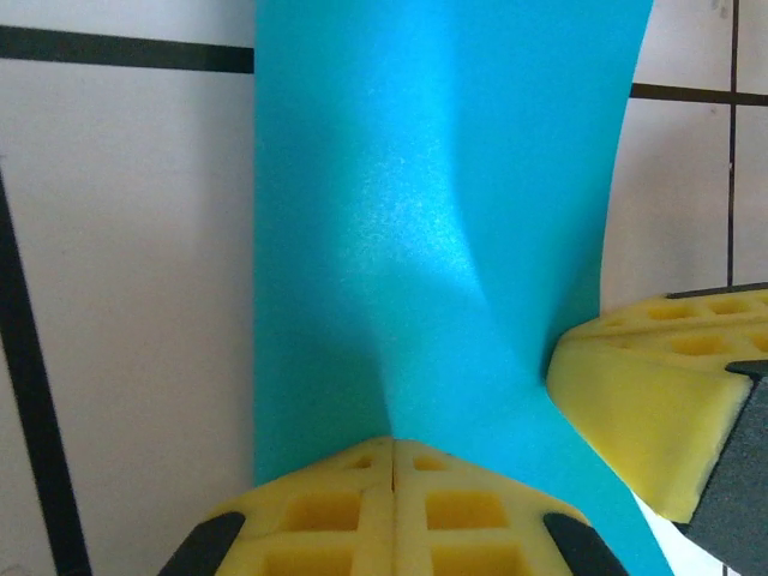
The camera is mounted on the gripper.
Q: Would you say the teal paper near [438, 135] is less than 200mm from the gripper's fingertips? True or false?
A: true
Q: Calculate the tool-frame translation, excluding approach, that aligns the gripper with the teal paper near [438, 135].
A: right 9mm, up 59mm
